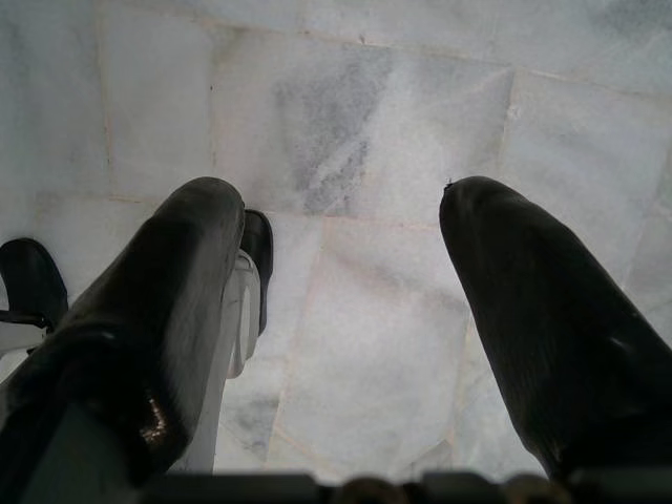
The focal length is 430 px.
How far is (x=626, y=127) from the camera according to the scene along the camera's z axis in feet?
2.137

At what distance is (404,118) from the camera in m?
0.628

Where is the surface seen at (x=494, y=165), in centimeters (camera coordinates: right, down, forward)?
(23.9, -12.0, 65.0)

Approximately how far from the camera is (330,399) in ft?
2.278

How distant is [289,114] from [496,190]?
1.857ft

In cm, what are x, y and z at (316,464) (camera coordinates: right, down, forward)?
(-3.5, 37.2, 71.2)

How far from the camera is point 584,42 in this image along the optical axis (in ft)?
2.056

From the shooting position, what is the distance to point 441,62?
617mm

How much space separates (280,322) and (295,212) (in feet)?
0.576

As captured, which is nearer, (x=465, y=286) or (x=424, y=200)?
(x=465, y=286)

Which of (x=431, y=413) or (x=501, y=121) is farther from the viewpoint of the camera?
(x=431, y=413)

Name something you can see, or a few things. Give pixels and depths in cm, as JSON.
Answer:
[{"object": "grey-veined white marble floor", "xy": [368, 126], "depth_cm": 62.6}]

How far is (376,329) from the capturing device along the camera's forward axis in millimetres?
680

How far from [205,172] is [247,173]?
60 mm

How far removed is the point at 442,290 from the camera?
0.677m

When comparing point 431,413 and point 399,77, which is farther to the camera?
point 431,413

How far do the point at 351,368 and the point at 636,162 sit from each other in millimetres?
553

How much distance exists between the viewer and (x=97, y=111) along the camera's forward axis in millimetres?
591
